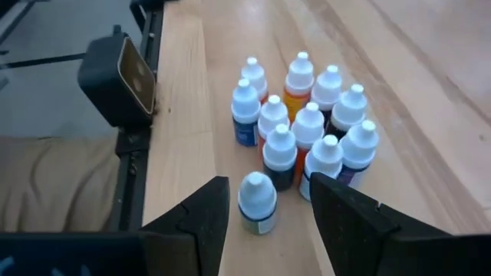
Stitching this image onto the right end of a panorama, would the small white-capped bottle at column 324, row 156 sit nearer the stitch line than the far edge? No.
In a list sorted by decreasing x-coordinate, would an object exactly at the image centre come after or before the small white-capped bottle at column 324, row 156? After.
